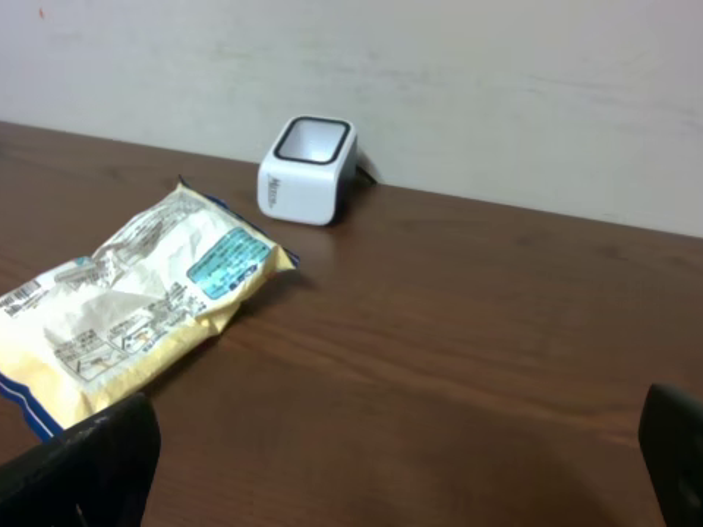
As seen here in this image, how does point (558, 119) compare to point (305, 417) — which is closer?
point (305, 417)

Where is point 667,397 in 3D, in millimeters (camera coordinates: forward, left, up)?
(82, -58, -25)

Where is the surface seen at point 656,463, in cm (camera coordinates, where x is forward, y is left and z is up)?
(8.5, -5.8, -3.8)

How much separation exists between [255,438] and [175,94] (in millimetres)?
538

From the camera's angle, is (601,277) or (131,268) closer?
(131,268)

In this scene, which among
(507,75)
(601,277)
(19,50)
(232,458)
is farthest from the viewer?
(19,50)

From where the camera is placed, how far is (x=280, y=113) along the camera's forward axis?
0.625m

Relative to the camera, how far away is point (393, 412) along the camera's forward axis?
0.992 feet

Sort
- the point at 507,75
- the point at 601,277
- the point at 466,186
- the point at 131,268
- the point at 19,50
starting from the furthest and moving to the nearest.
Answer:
the point at 19,50, the point at 466,186, the point at 507,75, the point at 601,277, the point at 131,268

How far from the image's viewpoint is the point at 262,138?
2.137ft

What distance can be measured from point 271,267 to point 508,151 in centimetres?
33.3

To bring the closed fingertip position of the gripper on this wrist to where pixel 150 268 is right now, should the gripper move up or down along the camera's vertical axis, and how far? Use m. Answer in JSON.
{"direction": "up", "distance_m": 0.031}

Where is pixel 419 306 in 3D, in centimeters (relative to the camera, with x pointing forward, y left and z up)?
(39.8, -5.8, -3.6)

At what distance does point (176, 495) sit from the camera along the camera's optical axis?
255 mm

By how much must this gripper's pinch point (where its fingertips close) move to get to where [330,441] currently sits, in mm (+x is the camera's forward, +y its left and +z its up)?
(188, 20, -71)

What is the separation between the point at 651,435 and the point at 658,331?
348mm

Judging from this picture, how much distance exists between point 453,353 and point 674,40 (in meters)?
0.389

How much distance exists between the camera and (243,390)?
0.318 meters

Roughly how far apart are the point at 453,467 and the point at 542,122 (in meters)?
0.406

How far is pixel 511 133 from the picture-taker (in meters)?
0.537

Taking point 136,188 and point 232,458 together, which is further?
point 136,188

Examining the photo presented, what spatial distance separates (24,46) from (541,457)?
2.749ft

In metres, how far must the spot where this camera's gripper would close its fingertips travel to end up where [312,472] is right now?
0.192

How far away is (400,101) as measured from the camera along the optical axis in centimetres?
56.3

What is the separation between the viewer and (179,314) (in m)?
0.341

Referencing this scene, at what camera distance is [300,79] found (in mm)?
593

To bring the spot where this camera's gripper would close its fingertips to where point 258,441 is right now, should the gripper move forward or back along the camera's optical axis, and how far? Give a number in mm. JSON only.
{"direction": "forward", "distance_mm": 189}
